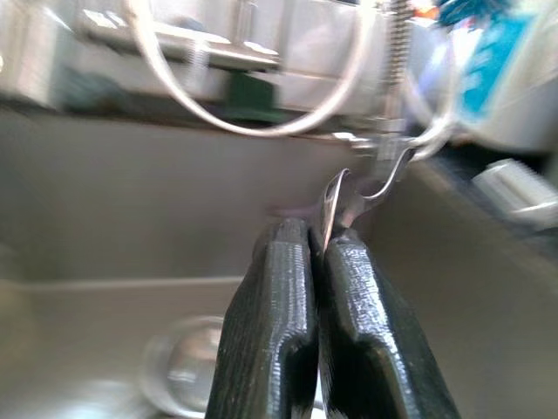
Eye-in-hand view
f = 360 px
1. When you look at this picture and think about how far things are from the camera, which would you say is nearer, the spot at (272, 104) or the spot at (132, 65)?
The spot at (132, 65), I think.
2. What's the as-the-crow-flies distance from the spot at (338, 302) to the spot at (272, 104)?
My estimate is 14.1 inches.
3. Distance of the spot at (316, 39) from camera < 34 inches?
Yes
4. If you stretched a string from the spot at (297, 291) straight to the spot at (475, 73), how long would it be?
roughly 16.5 inches
5. Estimate the camera's range to the spot at (475, 73).
Roughly 14.9 inches from the viewpoint.
